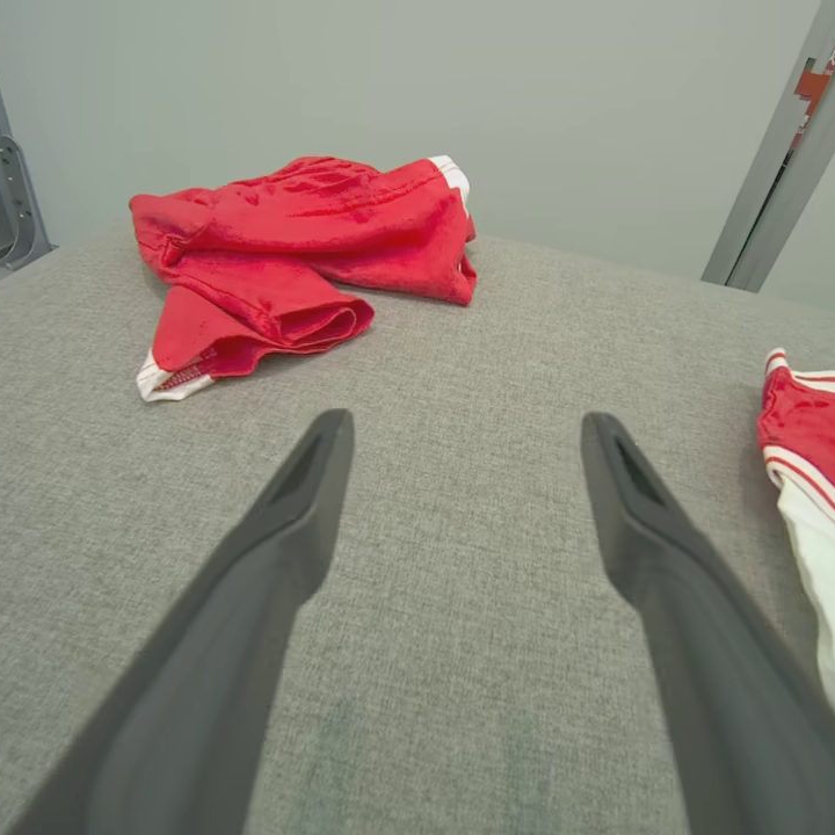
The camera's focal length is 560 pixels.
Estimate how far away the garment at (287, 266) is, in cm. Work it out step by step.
Actual size ≈ 16.3 cm
Edges: (168, 294), (472, 225)
Size in pixels = √((472 − 168)² + (294 − 225)²) = 312 px
Depth = focal length × actual size ÷ size in pixels = 560 × 16.3 ÷ 312 = 29.3 cm
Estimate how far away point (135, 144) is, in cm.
75.9
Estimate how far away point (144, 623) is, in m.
0.165
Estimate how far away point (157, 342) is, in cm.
24.4
